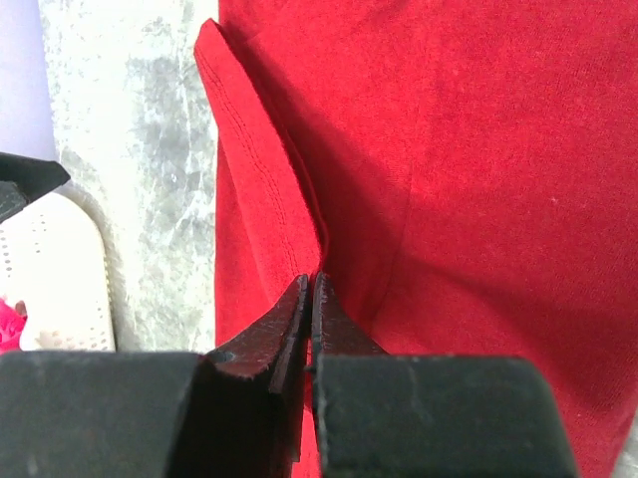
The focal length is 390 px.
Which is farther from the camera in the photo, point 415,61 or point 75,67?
point 75,67

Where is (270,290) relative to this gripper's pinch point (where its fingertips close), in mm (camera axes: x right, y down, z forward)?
(-22, 8, 44)

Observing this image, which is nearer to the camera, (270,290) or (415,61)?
(415,61)

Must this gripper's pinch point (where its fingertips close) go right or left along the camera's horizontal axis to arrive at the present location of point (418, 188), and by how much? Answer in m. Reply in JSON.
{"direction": "right", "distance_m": 0.042}

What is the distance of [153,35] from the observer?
295 mm

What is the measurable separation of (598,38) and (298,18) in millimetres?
123

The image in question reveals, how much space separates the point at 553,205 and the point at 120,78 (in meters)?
0.366

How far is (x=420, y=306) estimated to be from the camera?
168mm

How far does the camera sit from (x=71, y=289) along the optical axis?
449mm

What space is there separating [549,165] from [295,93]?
4.76 inches

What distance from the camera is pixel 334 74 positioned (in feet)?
0.573

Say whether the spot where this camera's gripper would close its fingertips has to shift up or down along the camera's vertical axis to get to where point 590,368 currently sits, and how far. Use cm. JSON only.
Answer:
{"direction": "down", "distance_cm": 2.5}

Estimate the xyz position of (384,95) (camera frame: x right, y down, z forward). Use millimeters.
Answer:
(23, -58, 160)

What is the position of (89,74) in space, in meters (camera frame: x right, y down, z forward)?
(-0.242, -0.166, 0.395)

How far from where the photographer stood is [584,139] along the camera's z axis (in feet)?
0.378

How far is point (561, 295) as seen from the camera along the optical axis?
12.9 centimetres

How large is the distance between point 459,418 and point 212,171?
0.268m

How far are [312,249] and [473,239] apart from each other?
6.7cm

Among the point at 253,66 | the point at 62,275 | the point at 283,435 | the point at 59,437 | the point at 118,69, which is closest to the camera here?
the point at 59,437

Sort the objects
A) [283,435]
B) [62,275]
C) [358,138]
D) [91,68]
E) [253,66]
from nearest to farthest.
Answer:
[283,435]
[358,138]
[253,66]
[91,68]
[62,275]

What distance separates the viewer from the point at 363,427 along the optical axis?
30 millimetres

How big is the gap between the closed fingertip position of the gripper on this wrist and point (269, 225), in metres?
0.053

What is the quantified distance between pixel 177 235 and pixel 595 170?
297 millimetres

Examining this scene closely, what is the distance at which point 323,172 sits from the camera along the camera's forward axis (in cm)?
19.0

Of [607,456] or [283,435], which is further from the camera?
[607,456]

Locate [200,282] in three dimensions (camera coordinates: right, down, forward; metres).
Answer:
(-0.102, 0.037, 0.318)

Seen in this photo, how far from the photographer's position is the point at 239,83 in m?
0.202
